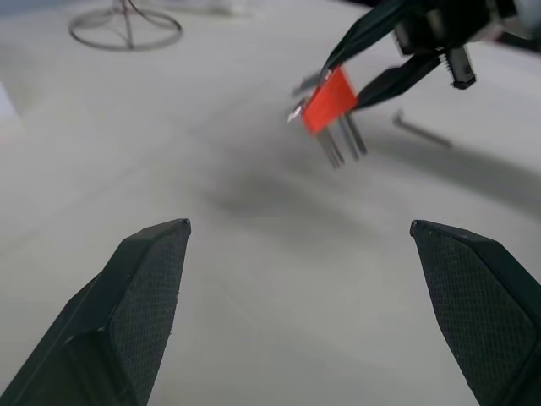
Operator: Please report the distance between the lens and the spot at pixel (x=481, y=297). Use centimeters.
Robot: About 7.0 cm from the camera.
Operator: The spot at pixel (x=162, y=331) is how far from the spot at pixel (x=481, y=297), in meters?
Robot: 0.071 m
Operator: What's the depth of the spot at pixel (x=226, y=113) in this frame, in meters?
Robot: It's about 0.361 m away.
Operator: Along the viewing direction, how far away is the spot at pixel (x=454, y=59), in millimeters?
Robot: The spot at pixel (x=454, y=59) sits about 228 mm away.
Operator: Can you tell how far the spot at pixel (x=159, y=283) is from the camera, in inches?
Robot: It's 3.0 in away.
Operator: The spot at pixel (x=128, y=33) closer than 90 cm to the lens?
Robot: yes
